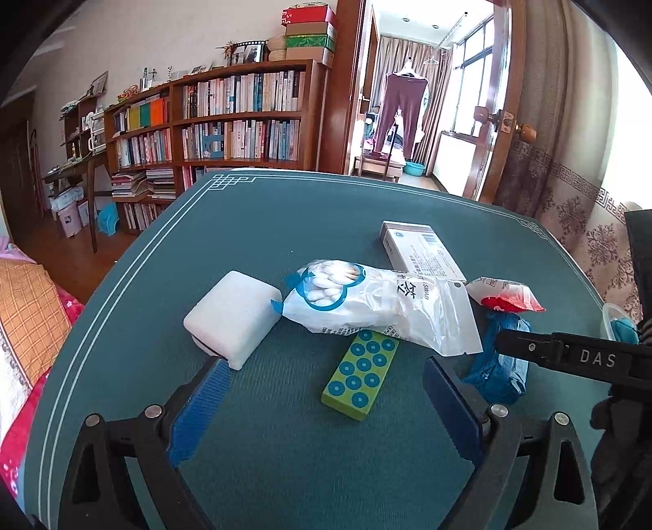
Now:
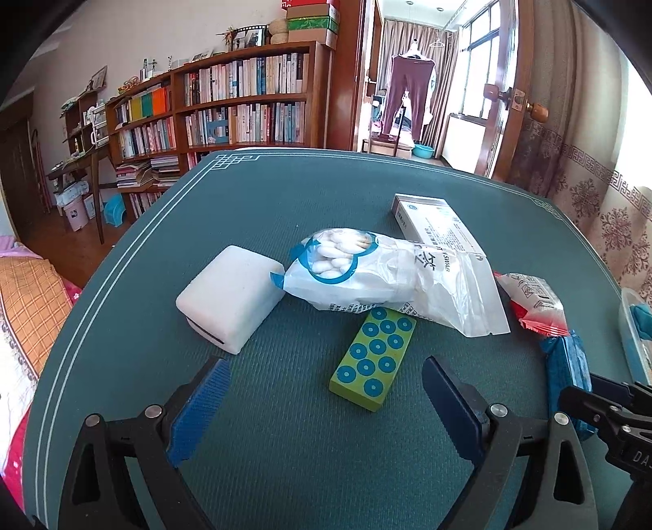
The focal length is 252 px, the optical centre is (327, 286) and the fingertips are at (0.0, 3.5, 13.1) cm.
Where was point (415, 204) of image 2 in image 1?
[402, 231]
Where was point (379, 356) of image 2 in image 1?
[365, 373]
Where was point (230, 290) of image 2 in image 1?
[234, 313]
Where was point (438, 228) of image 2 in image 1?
[422, 254]
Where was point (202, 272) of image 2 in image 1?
[207, 295]
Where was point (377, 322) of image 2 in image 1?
[363, 343]
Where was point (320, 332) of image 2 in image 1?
[313, 351]
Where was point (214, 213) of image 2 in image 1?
[213, 234]
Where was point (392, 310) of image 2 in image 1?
[377, 332]
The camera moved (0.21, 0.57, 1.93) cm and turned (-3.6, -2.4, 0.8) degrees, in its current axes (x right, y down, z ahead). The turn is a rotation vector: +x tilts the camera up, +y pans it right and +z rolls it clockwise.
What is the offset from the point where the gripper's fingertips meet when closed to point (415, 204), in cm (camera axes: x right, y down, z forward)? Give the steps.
Same point in image 1: (402, 231)
Lens distortion: small
Corrected for the turn = (402, 231) rotated by (3.6, 2.4, -0.8) degrees = (414, 212)
Shift in y = 212 - 204 = 8 px, too small to triangulate
Depth ≈ 23.7 cm
Right of the camera ≈ 9.0 cm
Down from the camera ≈ -8.4 cm
Offset = (right, down, depth) - fingertips = (9.0, -8.4, 23.7) - (0.0, 3.5, 13.1) = (9.0, -11.9, 10.6) cm
Between the fingers? no
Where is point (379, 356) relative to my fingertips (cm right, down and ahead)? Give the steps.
Same point in image 1: (365, 373)
Lens distortion: small
Corrected for the turn = (365, 373) rotated by (3.6, 2.4, -0.8) degrees = (376, 356)
Shift in x = 376 - 379 = -3 px, too small to triangulate
Depth ≈ 12.9 cm
Right of the camera ≈ 2.8 cm
Down from the camera ≈ 3.7 cm
Offset = (right, down, depth) - fingertips = (2.8, 3.7, 12.9) - (0.0, 3.5, 13.1) = (2.8, 0.2, -0.2) cm
Between the fingers? maybe
